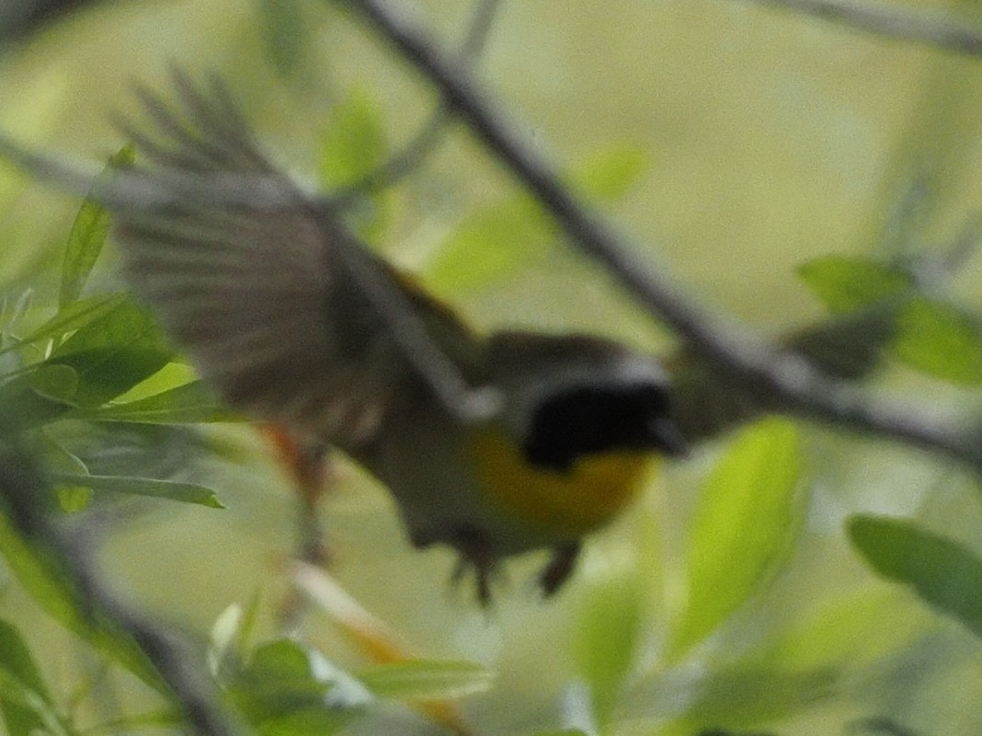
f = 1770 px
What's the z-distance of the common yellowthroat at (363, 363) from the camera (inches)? 10.0 in.
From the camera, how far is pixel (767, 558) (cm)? 18.7 cm.
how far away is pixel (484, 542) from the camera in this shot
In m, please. 0.275 m.
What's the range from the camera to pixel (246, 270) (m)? 0.245 m.
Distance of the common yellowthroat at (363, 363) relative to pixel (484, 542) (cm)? 4.0 cm.
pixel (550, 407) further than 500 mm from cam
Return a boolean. False
